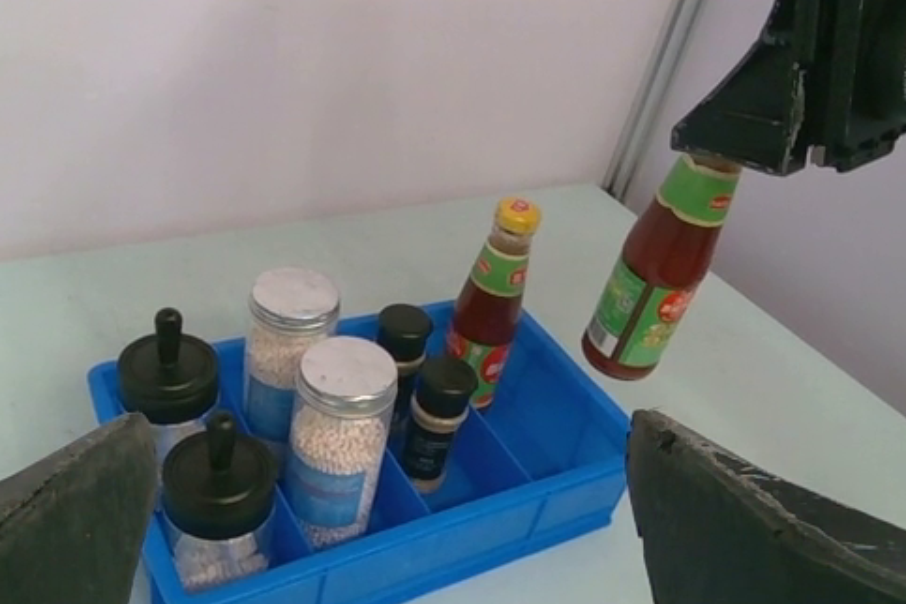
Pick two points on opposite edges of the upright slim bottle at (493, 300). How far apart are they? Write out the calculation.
Physical size ~ 4.5 cm
Edge pixels: (462, 292), (520, 308)
Apparent size = sqrt((520 - 462)**2 + (308 - 292)**2) = 60 px
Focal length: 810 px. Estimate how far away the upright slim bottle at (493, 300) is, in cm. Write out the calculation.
Distance from the camera = focal length * physical size / apparent size = 810 * 4.5 / 60 = 60.8 cm
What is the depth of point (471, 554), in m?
0.53
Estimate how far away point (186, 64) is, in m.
0.72
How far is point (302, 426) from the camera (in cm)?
47.3
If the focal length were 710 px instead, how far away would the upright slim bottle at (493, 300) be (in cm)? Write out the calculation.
Distance from the camera = focal length * physical size / apparent size = 710 * 4.5 / 60 = 53.2 cm
